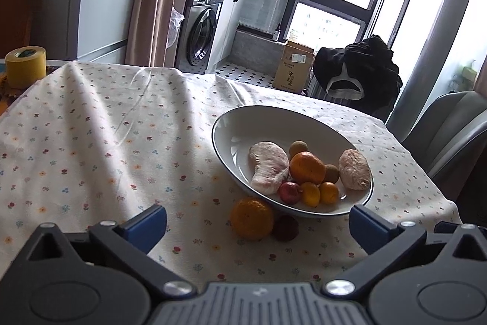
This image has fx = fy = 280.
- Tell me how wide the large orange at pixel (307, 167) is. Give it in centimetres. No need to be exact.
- 4 centimetres.
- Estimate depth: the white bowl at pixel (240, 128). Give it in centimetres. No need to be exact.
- 37 centimetres.
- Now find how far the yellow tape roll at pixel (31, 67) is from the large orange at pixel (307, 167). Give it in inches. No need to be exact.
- 18 inches.
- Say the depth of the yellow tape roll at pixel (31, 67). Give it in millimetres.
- 327 millimetres.
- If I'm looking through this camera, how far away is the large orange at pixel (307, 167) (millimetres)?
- 313 millimetres.
